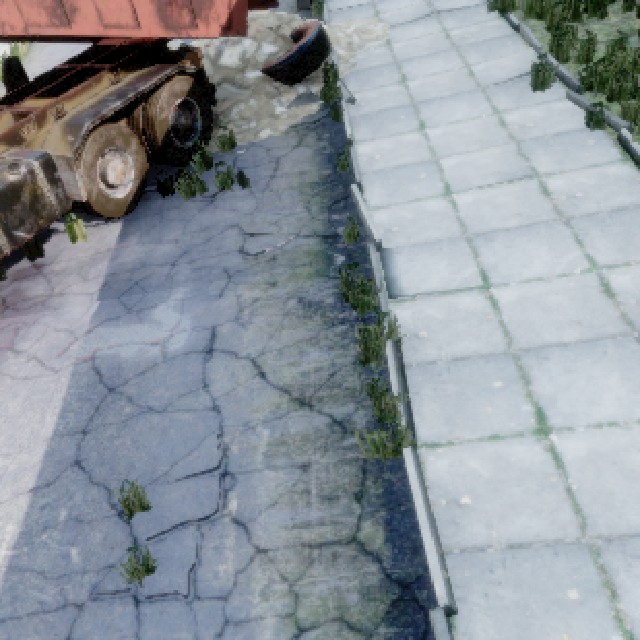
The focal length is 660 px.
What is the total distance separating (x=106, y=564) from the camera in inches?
193

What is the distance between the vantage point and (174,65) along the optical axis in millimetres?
9983

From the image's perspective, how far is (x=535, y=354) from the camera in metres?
6.18

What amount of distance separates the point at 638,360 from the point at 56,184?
676 centimetres

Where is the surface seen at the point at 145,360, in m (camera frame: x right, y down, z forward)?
(-1.91, 0.46, 6.96)

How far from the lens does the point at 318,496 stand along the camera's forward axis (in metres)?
5.21

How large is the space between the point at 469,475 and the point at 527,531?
2.00 feet

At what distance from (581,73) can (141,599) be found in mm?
9059

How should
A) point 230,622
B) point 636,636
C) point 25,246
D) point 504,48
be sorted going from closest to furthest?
point 636,636, point 230,622, point 25,246, point 504,48

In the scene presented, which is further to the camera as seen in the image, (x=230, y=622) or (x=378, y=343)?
(x=378, y=343)

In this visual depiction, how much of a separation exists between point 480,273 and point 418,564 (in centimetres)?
351

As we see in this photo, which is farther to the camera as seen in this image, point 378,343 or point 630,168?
point 630,168

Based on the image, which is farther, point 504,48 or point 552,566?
point 504,48

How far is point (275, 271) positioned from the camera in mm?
7932

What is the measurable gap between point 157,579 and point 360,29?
12158 mm

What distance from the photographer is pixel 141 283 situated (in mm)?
8217

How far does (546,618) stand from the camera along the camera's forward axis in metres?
4.24

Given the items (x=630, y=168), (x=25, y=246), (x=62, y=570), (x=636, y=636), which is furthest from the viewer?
(x=25, y=246)

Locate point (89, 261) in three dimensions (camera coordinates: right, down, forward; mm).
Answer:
(-3210, -786, 8915)

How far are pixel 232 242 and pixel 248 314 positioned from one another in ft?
5.41

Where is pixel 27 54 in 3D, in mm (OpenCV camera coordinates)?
(-8614, -7649, 19283)

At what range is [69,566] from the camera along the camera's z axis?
16.2ft

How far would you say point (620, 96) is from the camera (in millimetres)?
9698
